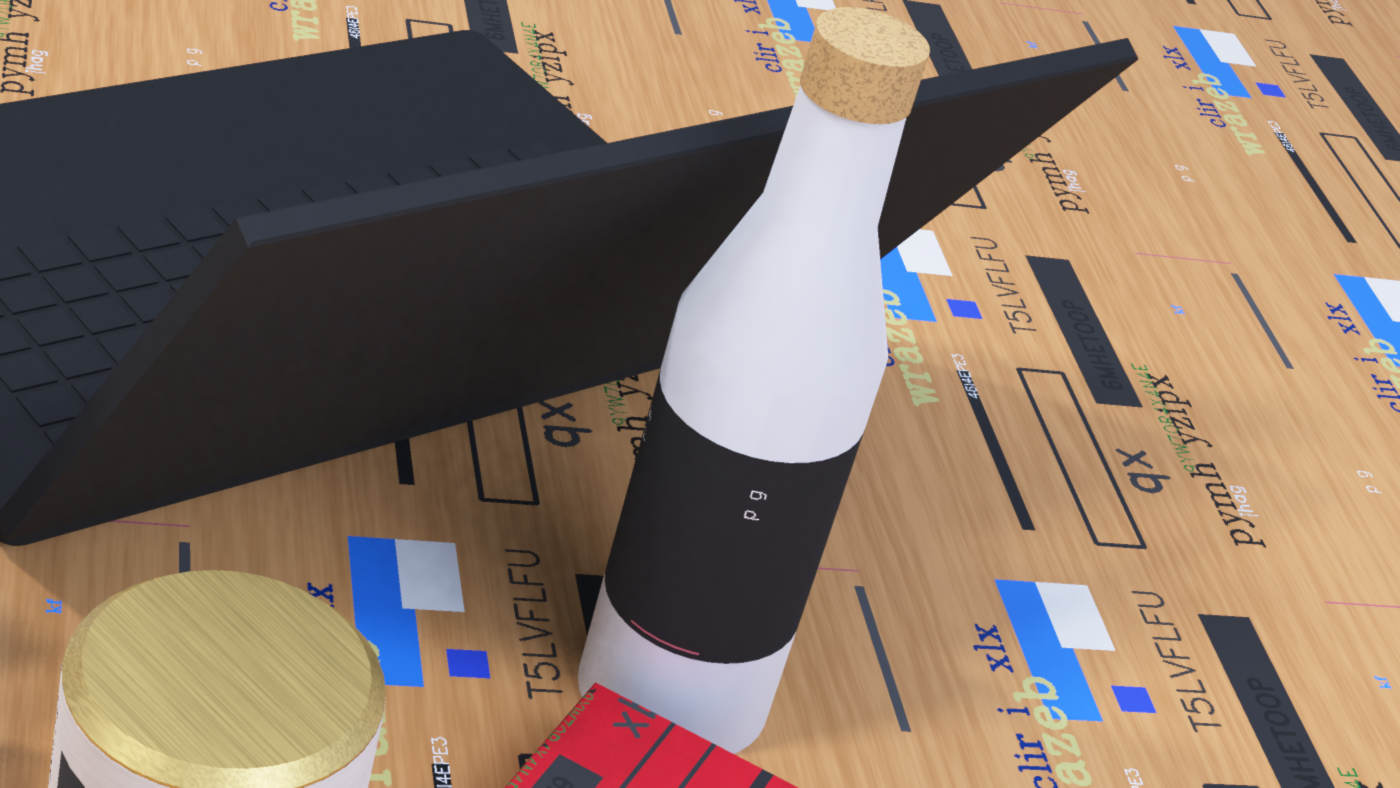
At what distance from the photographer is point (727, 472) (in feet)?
2.220

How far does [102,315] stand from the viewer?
0.827 m

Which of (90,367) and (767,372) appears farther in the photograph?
(90,367)

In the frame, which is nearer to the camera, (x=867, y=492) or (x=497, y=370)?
(x=497, y=370)

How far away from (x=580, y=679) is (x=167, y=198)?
26.3 cm

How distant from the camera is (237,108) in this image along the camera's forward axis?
0.955 metres

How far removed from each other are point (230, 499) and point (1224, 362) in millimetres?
420

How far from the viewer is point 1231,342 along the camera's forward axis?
1.010 metres

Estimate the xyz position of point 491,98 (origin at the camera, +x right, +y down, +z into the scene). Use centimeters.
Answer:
(-8.5, -12.0, 100.7)

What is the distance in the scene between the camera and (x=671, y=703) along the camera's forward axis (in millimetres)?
725

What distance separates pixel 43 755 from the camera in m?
0.681

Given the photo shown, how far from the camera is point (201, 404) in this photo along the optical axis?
0.691 metres

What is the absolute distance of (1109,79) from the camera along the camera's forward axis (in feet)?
2.595

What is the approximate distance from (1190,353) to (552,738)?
401 mm

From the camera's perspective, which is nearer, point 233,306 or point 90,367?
point 233,306

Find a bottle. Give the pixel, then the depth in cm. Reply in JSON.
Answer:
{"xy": [761, 405], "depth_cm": 66.3}

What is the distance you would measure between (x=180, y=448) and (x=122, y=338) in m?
0.108

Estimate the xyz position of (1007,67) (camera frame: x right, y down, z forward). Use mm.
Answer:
(93, -99, 748)
